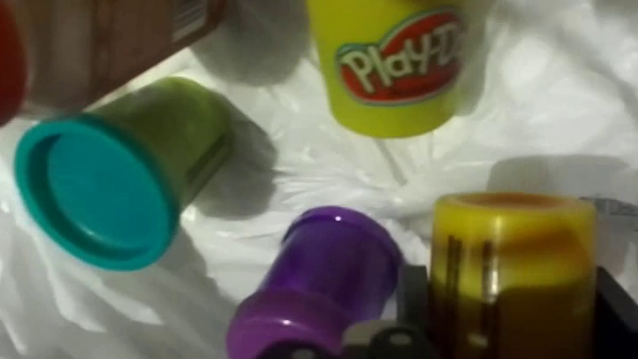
what is distance between the red-lidded yellow plastic tub located at (511, 267) and the surface at (199, 1)
approximately 0.112 meters
Length of the straight line joining the surface at (72, 357) and the surface at (254, 0)?
approximately 0.130 meters
For my depth test, please say which of the red-lidded yellow plastic tub located at (511, 267) and the surface at (247, 33) is the farther object.
the surface at (247, 33)
Of the surface at (81, 317) and the surface at (199, 1), which lies nearer to the camera?
the surface at (199, 1)
Who's closer to the camera, the surface at (329, 56) or the surface at (254, 0)?
the surface at (329, 56)
I want to know how far the surface at (72, 357) is from the camera.
approximately 0.220 meters
Not the pixel distance, the real one: how far is the surface at (247, 33) from the surface at (329, 56)?
approximately 0.053 meters
